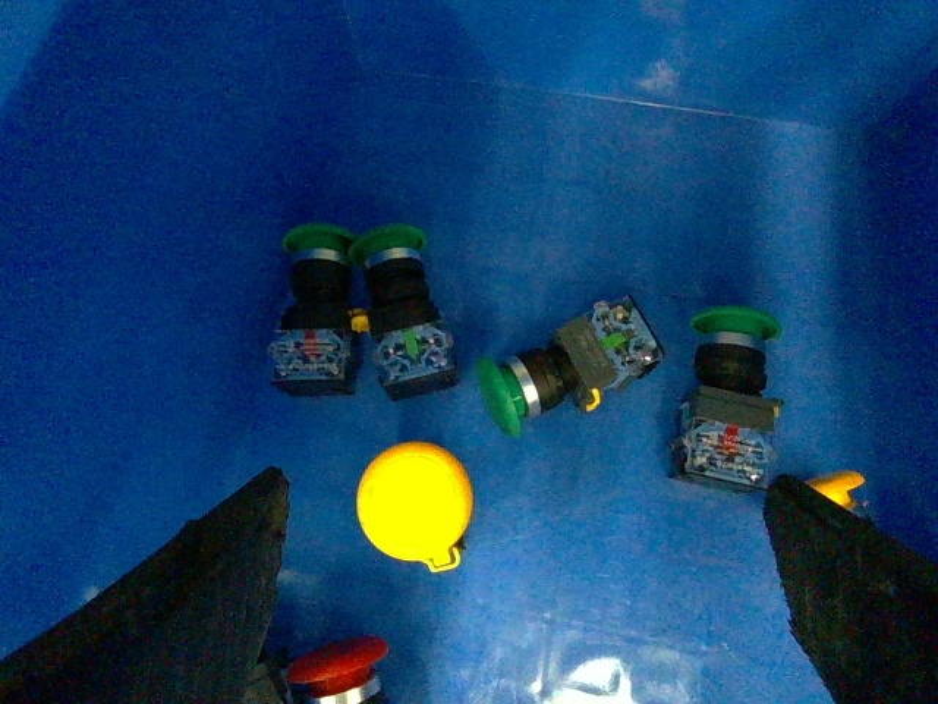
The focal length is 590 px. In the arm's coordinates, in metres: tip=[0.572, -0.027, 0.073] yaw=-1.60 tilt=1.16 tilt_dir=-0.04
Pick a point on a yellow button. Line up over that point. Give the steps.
Yellow button: at (415, 502)
Spot straight below the gripper: (461, 657)
Error right in the picture ≈ -0.020 m
Error up in the picture ≈ 0.032 m
Picture right, in the arm's axes = (cos(yaw), sin(yaw)) = (cos(-1.60), sin(-1.60)) = (-0.029, -1.000)
Picture up, in the arm's axes = (-sin(yaw), cos(yaw)) = (1.000, -0.029)
Move = error right × picture right + error up × picture up = -0.020 × (-0.029, -1.000) + 0.032 × (1.000, -0.029) = (0.033, 0.019) m
Target = tip + move = (0.572, -0.027) + (0.033, 0.019) = (0.605, -0.008) m
Distance to move = √(0.033² + 0.019²) = 0.038 m
Lined up before moving (within 0.02 m)? 0.038 ≥ 0.02, so no
